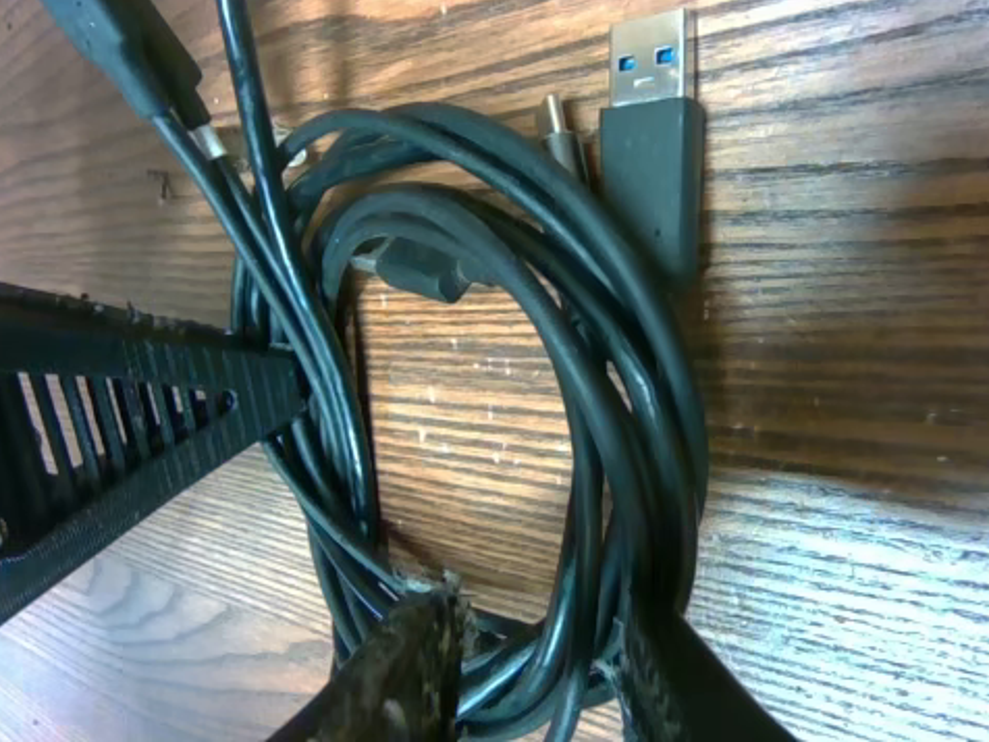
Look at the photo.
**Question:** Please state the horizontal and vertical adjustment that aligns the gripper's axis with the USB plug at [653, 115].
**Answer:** right 1.5 centimetres and up 6.3 centimetres

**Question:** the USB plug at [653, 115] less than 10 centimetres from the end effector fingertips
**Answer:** yes

